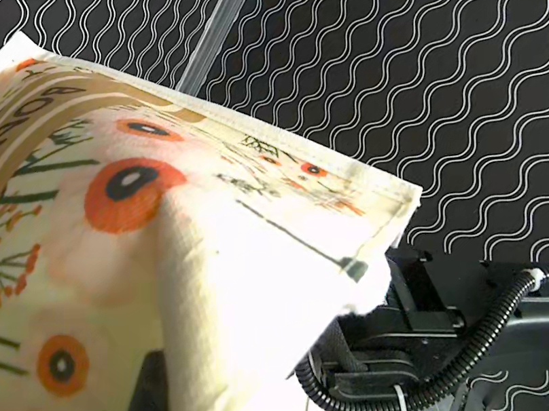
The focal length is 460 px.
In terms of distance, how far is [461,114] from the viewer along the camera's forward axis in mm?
752

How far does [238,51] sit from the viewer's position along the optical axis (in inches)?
36.80

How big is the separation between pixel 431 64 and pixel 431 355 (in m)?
0.547

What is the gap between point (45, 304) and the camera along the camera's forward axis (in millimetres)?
112

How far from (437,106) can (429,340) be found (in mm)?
525

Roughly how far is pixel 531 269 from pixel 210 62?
0.771m

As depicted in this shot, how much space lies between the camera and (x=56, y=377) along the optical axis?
0.106 m

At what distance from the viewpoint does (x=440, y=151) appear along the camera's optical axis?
0.782 metres

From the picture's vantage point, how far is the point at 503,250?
77.6 centimetres

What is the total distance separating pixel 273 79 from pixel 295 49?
0.240ft

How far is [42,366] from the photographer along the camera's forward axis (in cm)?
10.7

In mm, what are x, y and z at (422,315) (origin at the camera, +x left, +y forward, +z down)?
(-90, 334, 62)

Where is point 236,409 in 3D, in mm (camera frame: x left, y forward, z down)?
(7, 76, 29)

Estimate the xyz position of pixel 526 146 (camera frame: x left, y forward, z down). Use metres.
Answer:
(-0.344, 0.721, -0.087)

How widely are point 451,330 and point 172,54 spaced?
75.3 cm

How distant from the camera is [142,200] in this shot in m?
0.122

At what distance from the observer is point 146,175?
12.8 cm
